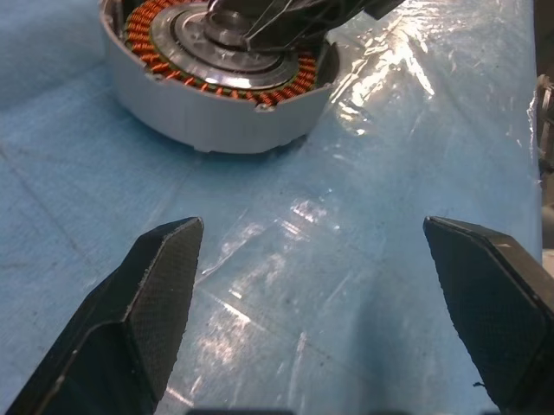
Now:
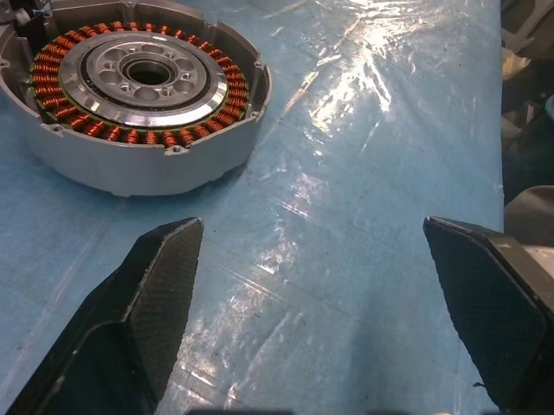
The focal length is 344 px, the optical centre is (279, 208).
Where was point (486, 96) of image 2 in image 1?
[523, 98]
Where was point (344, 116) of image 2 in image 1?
[393, 103]
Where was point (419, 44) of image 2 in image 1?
[458, 44]
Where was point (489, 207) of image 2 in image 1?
[527, 199]
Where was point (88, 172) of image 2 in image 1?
[178, 124]
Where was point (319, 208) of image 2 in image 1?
[374, 183]
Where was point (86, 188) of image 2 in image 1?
[164, 144]
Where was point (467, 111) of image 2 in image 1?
[504, 109]
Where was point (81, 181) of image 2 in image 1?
[168, 133]
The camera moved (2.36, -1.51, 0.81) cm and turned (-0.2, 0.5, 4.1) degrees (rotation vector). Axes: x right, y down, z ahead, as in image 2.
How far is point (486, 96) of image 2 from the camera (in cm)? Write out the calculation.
Same point in image 1: (523, 98)
Lens distortion: small
Without the rotation = (523, 98) rotated by (0.2, -0.5, -4.1) degrees = (510, 80)
Parallax in x = 510 - 486 = 24 px
Pixels from centre = 510 - 279 = 231 px
Depth = (focal length * move right - pixels from centre * move ahead) / parallax = (344 * 2.36 - 231 * 0.81) / 24 = (811.84 - 187.11) / 24 = 624.73 / 24 = 26.0 cm
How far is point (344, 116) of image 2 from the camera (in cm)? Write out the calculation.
Same point in image 1: (393, 103)
Lens distortion: small
Without the rotation = (393, 103) rotated by (0.2, -0.5, -4.1) degrees = (382, 94)
Parallax in x = 382 - 344 = 38 px
Pixels from centre = 382 - 279 = 103 px
Depth = (focal length * move right - pixels from centre * move ahead) / parallax = (344 * 2.36 - 103 * 0.81) / 38 = (811.84 - 83.43) / 38 = 728.41 / 38 = 19.2 cm
